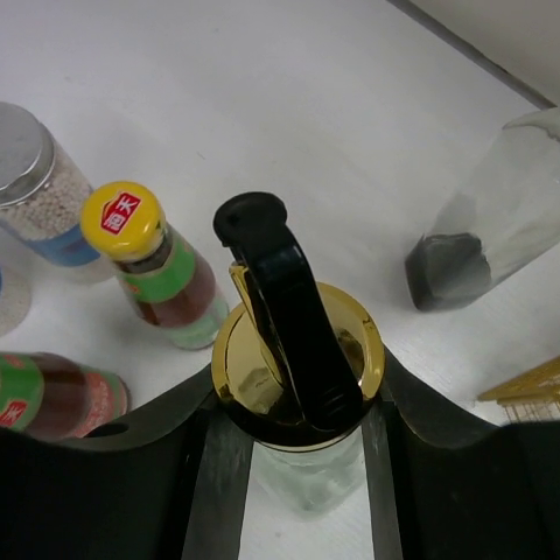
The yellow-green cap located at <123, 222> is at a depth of 18.9 cm.
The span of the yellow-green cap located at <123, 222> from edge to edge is 3.4 cm.
